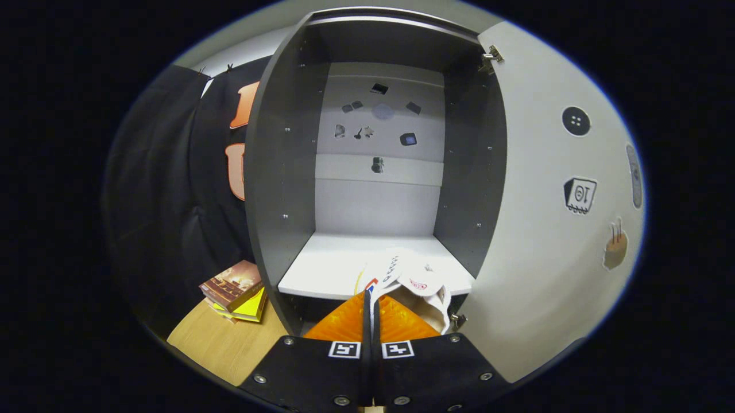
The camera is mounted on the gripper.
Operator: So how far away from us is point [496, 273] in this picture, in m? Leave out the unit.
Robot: 0.207
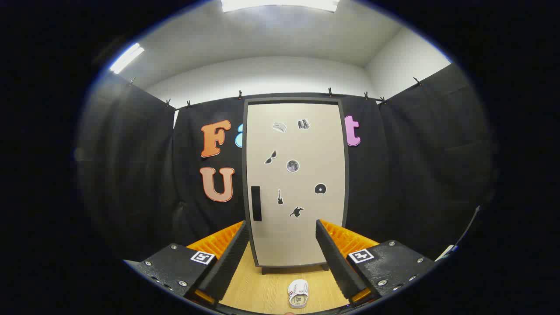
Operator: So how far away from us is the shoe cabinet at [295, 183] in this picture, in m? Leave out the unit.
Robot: 0.464
